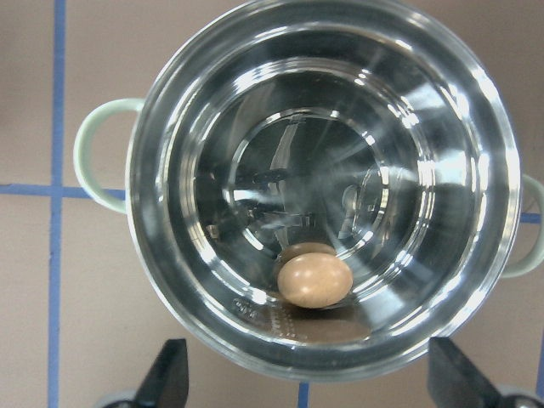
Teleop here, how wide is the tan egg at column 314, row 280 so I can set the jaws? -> 58 mm
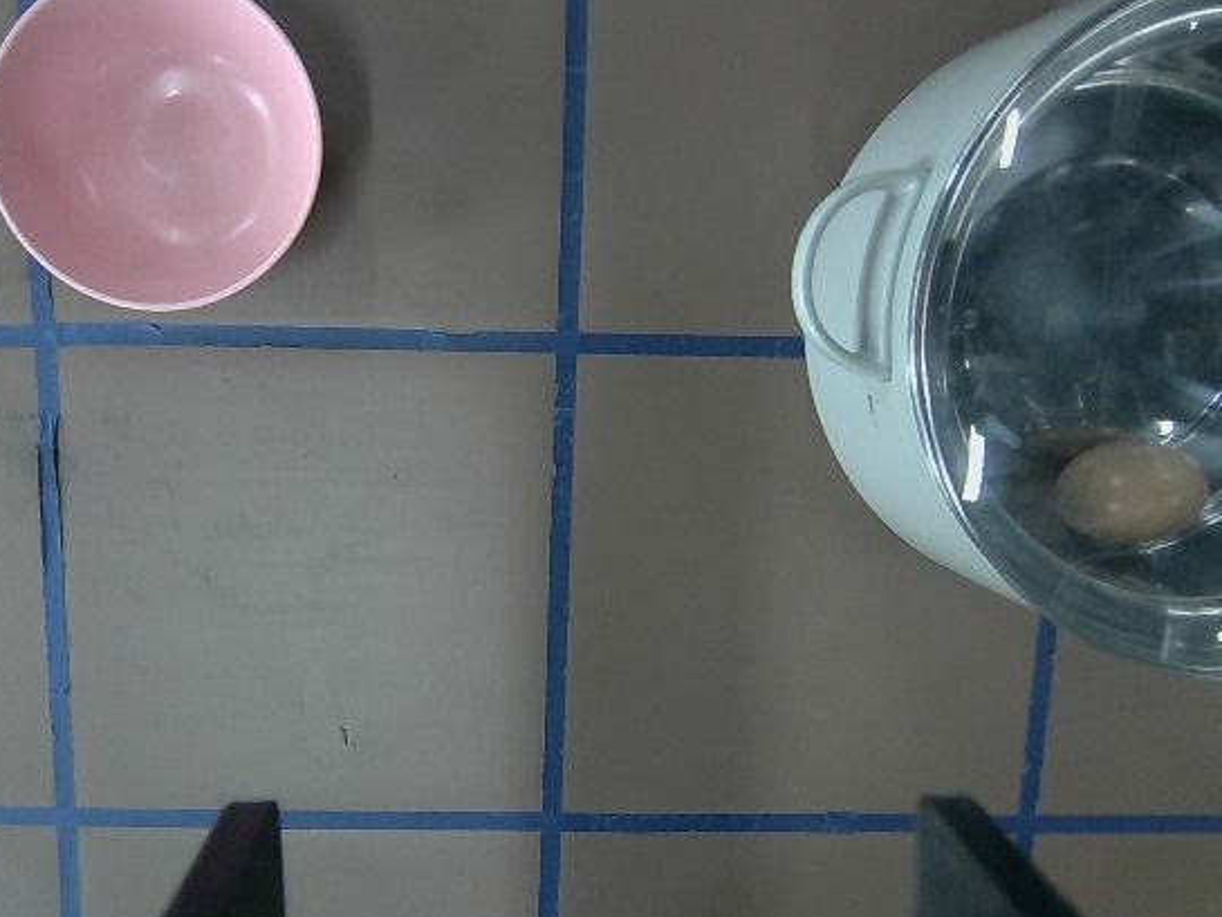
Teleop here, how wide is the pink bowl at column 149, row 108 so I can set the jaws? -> 133 mm
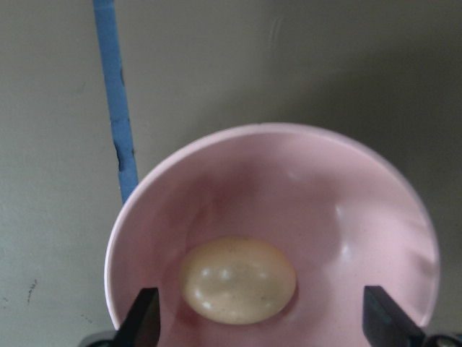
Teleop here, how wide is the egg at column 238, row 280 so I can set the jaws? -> 59 mm
